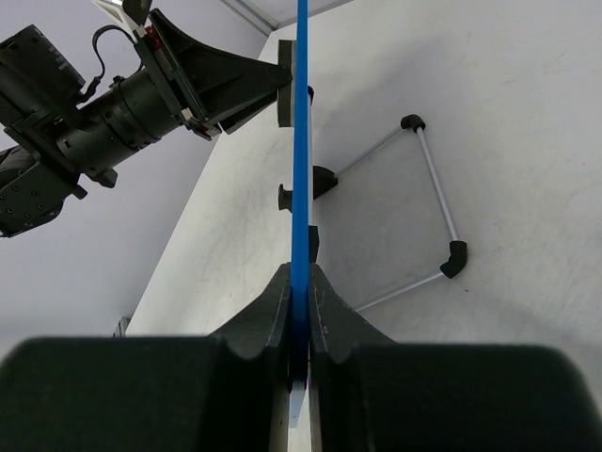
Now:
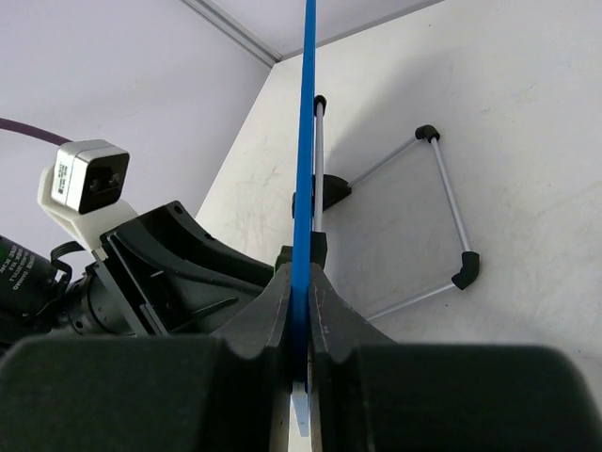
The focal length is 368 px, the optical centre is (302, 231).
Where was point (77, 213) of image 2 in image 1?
moved
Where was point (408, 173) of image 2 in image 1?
[395, 163]
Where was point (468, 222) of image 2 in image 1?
[456, 212]
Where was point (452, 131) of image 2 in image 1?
[438, 121]
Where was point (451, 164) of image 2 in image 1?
[438, 153]
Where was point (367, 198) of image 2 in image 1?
[353, 188]
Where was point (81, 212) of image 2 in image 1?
moved
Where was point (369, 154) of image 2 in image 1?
[354, 144]
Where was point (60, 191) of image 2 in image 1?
moved
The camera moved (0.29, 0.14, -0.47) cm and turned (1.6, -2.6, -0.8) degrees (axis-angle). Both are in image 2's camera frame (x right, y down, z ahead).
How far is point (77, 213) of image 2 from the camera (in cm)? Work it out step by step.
In image 1: it moved, so can't triangulate
Depth ≈ 23.8 cm
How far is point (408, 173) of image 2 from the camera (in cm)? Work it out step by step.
In image 1: (395, 163)
Lens distortion: small
Without the rotation = (395, 163) rotated by (-1.6, 2.6, 0.8) degrees = (413, 174)
Shift in x = 413 − 408 = 5 px, too small to triangulate
Depth ≈ 33.0 cm
